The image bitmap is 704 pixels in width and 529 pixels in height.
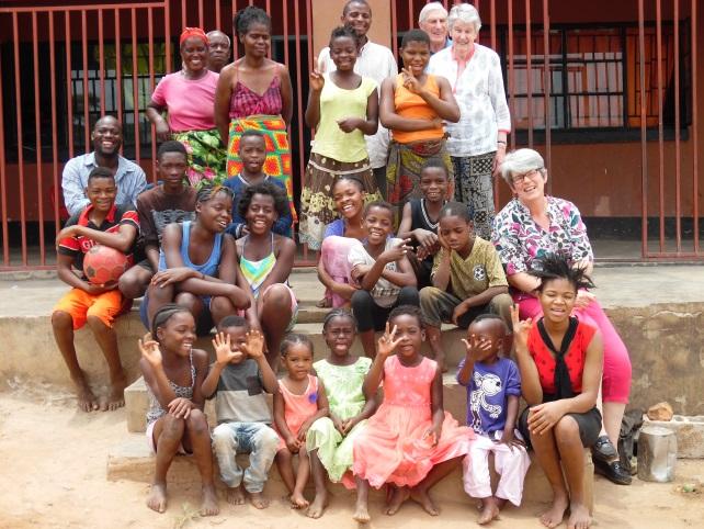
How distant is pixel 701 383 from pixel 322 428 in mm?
2465

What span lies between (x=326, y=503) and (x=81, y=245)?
7.49 ft

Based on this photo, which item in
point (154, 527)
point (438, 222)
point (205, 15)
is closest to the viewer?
point (154, 527)

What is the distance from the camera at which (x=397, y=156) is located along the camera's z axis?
632cm

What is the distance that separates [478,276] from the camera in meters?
5.52

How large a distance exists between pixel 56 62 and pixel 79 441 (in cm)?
572

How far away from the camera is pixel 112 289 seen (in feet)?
20.0

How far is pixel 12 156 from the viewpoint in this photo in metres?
10.3

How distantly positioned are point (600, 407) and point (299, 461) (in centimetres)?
150

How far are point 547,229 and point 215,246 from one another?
178 cm

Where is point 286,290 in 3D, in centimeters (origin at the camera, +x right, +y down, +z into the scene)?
(-33, 13, 543)

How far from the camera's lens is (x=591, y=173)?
10.2 metres

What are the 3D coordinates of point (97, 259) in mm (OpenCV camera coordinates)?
(-1433, -28, 5965)

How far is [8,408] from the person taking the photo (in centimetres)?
620

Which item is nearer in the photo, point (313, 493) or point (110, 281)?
point (313, 493)

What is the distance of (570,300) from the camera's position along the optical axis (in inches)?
193

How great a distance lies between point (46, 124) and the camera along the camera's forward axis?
1044 centimetres

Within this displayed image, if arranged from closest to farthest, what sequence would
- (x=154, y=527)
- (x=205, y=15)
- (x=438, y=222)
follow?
(x=154, y=527)
(x=438, y=222)
(x=205, y=15)

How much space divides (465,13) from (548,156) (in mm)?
1485

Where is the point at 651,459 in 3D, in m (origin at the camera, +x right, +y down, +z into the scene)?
(1.54, 1.00, 5.44)

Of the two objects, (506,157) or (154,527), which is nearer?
(154,527)

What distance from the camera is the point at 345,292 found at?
221 inches

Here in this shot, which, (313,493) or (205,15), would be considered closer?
(313,493)
